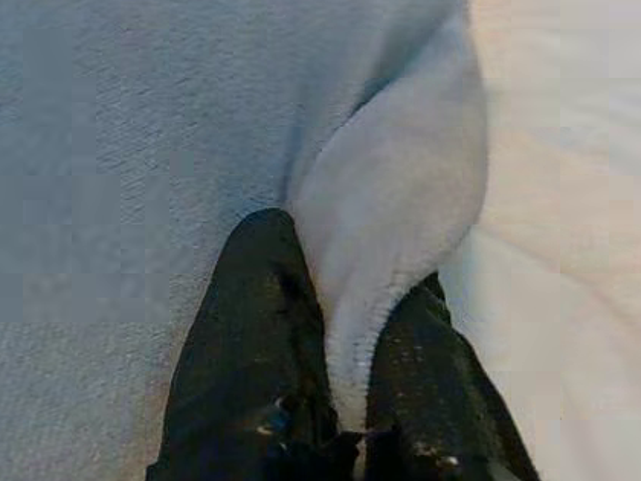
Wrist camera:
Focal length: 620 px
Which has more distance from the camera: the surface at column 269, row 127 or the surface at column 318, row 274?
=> That would be the surface at column 269, row 127.
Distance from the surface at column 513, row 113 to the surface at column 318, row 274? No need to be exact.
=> Looks like 31 centimeters.
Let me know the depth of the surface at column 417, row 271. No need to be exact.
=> Its depth is about 7 centimeters.
